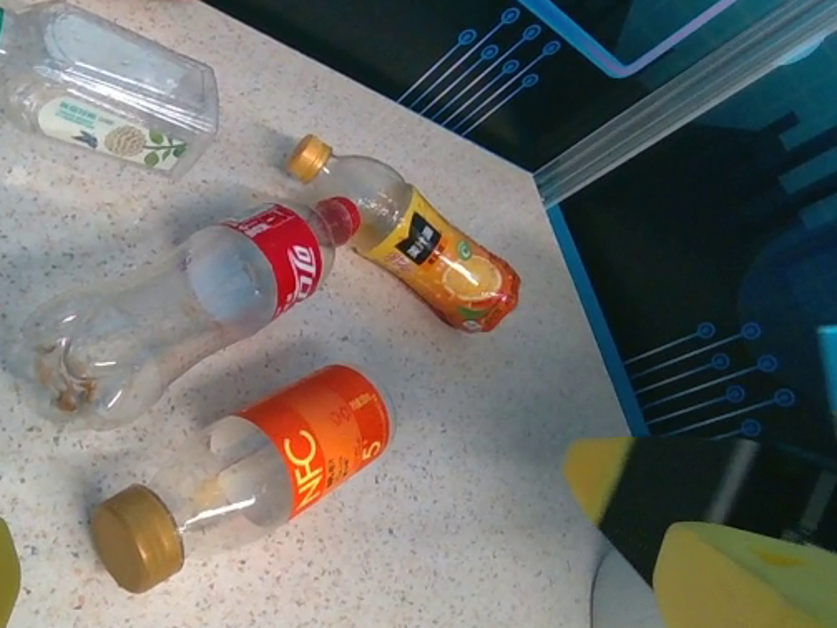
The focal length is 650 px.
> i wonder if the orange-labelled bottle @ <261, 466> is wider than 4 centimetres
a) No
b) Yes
b
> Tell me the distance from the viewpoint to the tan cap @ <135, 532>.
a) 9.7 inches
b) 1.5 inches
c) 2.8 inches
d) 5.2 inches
a
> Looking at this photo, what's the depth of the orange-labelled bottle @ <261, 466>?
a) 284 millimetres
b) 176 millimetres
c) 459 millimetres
a
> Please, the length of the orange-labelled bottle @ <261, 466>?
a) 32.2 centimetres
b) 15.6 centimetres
b
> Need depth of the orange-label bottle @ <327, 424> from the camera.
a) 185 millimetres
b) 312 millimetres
b
